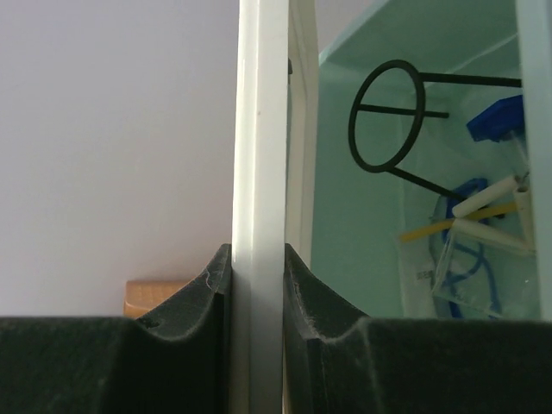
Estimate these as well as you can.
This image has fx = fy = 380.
deeper of the point at [539, 219] and the point at [497, 35]: the point at [497, 35]
camera-to-point at [20, 132] distance: 500 millimeters
the point at [139, 292] range from camera: 726 millimeters
the point at [484, 237] observed depth: 313 millimeters
the point at [335, 272] or the point at [312, 81] in front: the point at [312, 81]
